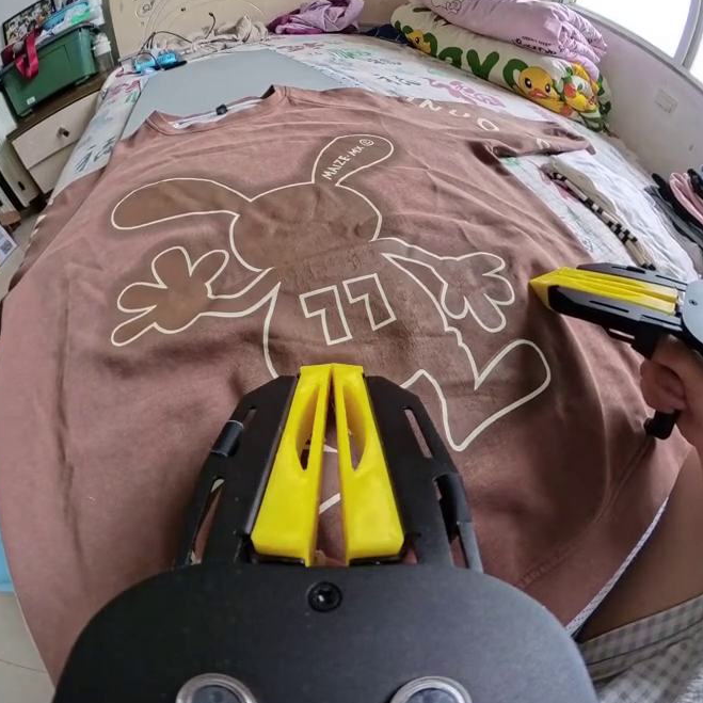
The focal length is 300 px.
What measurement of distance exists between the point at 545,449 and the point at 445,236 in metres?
0.182

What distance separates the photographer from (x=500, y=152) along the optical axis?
0.350 m

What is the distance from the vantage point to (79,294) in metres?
0.184

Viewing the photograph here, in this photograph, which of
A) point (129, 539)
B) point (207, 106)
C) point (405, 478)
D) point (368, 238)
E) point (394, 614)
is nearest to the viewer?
point (394, 614)

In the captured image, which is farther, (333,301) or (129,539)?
(333,301)

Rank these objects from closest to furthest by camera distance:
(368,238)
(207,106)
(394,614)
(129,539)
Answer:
1. (394,614)
2. (129,539)
3. (368,238)
4. (207,106)

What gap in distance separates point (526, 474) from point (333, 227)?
0.731 feet

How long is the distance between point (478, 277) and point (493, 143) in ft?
0.962

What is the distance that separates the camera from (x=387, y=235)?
0.760ft

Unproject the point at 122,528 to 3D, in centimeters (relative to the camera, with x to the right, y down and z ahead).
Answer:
(-12.6, 9.8, 11.7)

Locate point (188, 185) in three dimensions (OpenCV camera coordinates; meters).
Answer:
(-0.164, -0.172, 0.251)

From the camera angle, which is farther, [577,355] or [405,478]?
[577,355]

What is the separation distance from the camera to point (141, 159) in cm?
27.8

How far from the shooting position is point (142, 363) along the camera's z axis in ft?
0.537

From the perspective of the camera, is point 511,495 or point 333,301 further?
point 333,301

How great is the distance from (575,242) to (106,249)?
48.2 cm

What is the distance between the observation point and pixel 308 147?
293 mm

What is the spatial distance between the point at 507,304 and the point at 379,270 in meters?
0.101

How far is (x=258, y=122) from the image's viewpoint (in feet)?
1.063

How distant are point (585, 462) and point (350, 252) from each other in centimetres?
22.4

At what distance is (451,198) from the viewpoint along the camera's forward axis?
268 mm

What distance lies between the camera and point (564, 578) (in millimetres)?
122

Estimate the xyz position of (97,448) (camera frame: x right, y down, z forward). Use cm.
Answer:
(-15.4, 5.9, 13.5)
